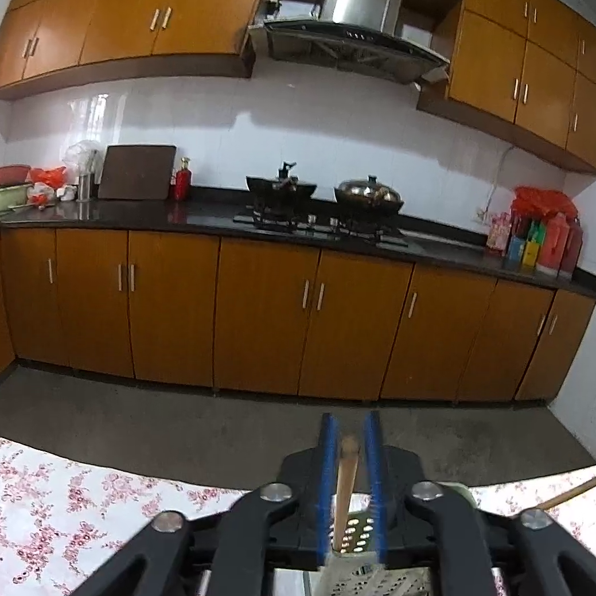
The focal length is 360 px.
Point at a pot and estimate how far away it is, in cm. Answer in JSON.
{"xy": [369, 195], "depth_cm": 140.5}
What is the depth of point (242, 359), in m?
1.424
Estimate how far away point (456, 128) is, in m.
1.653
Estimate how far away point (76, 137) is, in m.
1.269
